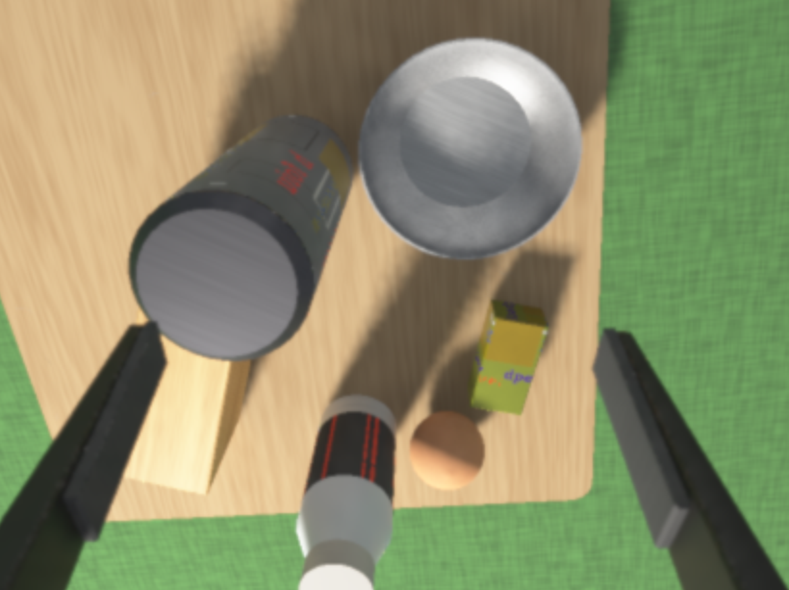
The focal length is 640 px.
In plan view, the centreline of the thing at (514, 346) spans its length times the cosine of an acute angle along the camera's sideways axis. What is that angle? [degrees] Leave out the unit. 80
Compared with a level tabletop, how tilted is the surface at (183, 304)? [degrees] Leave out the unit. 0
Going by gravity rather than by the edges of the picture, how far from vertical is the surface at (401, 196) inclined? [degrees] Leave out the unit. 43
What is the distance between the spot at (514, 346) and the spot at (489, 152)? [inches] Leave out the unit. 3.7
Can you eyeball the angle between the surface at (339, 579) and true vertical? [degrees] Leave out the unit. 90
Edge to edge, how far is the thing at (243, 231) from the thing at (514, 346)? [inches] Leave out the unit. 3.5
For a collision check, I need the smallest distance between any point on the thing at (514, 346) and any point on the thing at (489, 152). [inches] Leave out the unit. 1.3
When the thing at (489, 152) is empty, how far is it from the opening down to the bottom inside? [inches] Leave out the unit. 1.0
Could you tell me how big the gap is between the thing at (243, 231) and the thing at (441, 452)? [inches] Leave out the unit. 4.6
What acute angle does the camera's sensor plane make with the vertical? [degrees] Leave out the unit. 65
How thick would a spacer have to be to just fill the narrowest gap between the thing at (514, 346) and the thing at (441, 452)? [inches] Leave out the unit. 0.4
